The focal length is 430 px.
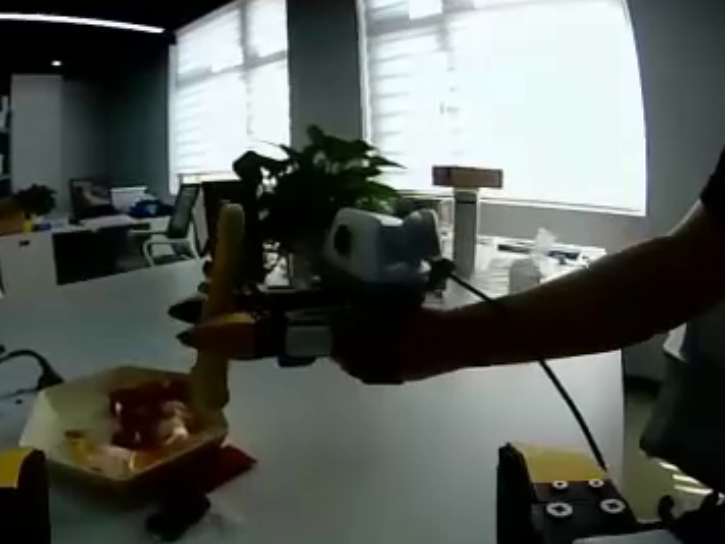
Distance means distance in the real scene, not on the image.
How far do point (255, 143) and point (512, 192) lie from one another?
200.6 centimetres

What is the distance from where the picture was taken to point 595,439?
0.376 metres

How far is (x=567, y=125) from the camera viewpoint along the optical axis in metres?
2.007

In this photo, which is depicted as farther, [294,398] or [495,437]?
[294,398]

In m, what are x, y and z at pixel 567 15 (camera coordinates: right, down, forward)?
(1.194, -1.344, 1.832)

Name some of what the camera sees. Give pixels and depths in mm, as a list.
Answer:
- large white table (406, 494): 316 mm
- potted plant (316, 184): 895 mm
- dark red wrapper (218, 471): 318 mm

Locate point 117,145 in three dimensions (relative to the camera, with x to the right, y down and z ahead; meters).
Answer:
(-2.787, -1.489, 4.209)

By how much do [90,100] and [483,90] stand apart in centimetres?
446.4

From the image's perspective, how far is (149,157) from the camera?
3917 millimetres

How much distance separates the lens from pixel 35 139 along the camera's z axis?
3.559 m

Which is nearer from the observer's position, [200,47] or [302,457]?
[302,457]

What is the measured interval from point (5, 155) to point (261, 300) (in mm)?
4883

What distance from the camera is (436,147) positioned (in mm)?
2422

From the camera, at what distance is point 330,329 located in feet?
0.906

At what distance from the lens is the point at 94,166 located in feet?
13.964

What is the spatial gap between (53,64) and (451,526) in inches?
218.05

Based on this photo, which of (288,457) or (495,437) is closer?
(288,457)

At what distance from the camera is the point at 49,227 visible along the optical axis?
2.276 metres
